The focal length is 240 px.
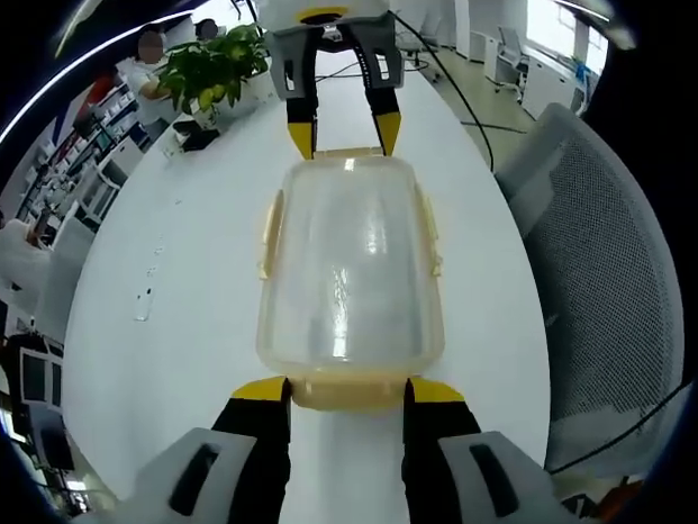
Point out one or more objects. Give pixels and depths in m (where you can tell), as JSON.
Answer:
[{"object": "clear plastic container", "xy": [349, 261]}, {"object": "potted plant", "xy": [217, 61]}, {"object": "pale yellow end latch", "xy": [349, 398], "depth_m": 0.105}, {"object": "white table", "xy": [195, 272], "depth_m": 0.306}, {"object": "grey mesh chair", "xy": [605, 272]}]

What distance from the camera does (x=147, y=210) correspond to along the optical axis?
1.441ft

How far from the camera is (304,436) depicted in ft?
0.612

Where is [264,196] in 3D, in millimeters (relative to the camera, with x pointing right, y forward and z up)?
(-134, 354, 105)

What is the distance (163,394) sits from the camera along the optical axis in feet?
0.720

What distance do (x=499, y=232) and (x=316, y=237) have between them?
0.795 feet

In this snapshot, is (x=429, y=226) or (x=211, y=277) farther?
(x=211, y=277)

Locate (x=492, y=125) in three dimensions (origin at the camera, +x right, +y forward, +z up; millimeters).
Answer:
(1410, 1738, 1353)

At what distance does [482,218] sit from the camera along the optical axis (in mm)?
275

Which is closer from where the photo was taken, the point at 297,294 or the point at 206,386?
the point at 297,294

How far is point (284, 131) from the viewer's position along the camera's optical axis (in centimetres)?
45.5

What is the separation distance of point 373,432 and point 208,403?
7.67 inches

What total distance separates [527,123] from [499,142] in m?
0.842

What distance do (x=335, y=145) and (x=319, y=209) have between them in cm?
28.7

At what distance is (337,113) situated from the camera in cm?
45.9

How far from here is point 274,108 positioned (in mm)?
543

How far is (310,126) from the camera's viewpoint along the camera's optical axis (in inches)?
6.65
